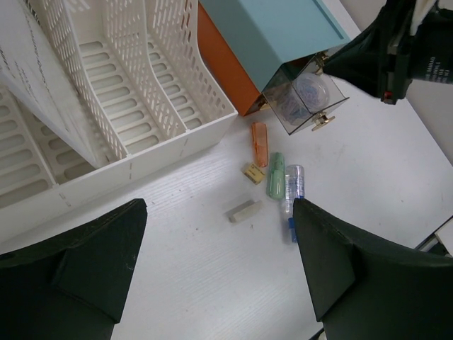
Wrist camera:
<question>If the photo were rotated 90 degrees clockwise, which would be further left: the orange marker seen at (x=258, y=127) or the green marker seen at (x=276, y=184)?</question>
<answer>The green marker.</answer>
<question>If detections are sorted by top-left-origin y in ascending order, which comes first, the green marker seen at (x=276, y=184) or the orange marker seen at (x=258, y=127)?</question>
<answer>The orange marker.</answer>
